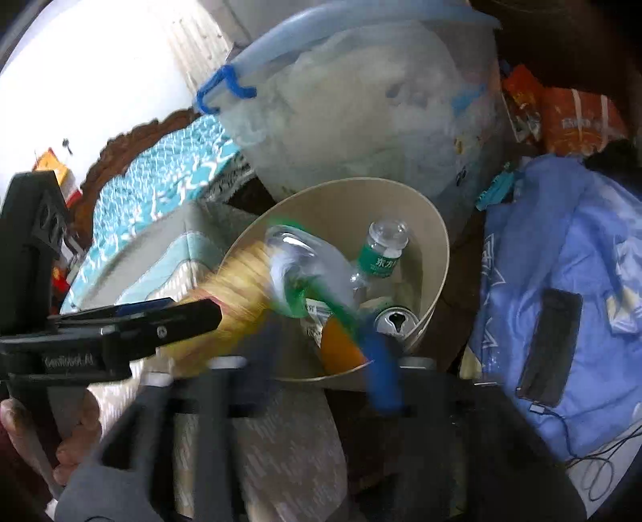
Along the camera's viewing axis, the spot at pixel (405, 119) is 19cm out.
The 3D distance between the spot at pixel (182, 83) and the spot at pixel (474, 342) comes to 292cm.
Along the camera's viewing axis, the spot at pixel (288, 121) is 27cm out.
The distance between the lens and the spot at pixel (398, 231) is 24cm.
